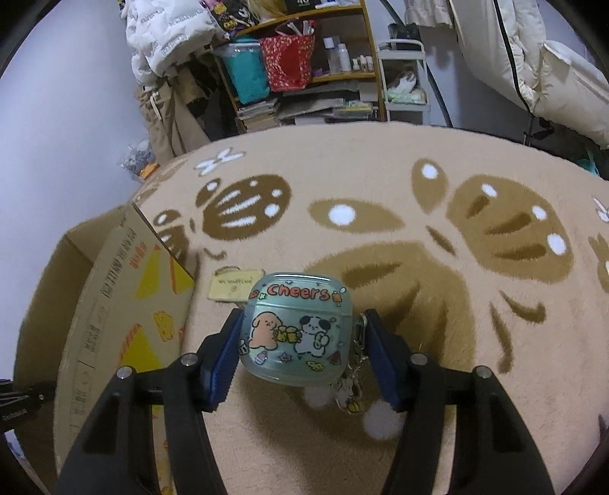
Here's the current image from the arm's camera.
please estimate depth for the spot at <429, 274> 16.6 cm.
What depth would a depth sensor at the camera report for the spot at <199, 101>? 91.2 cm.
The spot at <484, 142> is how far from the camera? 27.2 cm.
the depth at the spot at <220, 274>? 19.9 cm.
